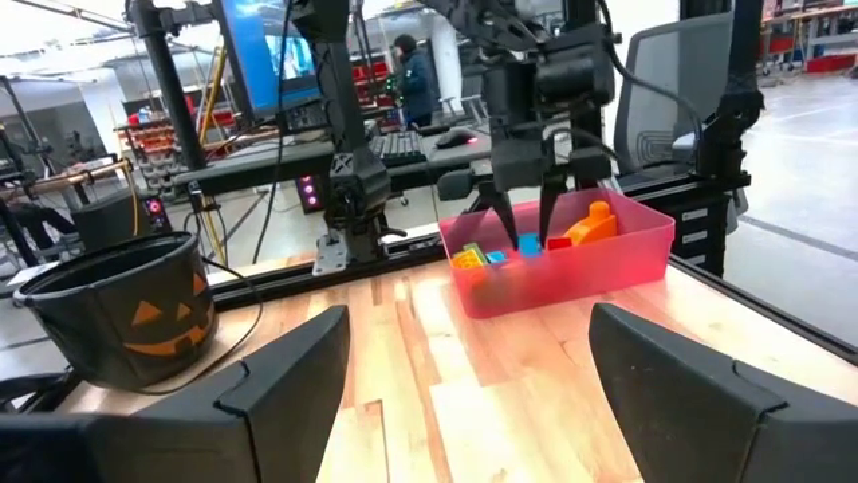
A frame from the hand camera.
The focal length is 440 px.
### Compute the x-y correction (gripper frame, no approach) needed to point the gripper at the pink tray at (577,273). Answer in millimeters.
The gripper should go 146 mm to the right and 135 mm down.

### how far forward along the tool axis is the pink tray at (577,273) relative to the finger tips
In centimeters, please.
I'd say 33.9 cm.

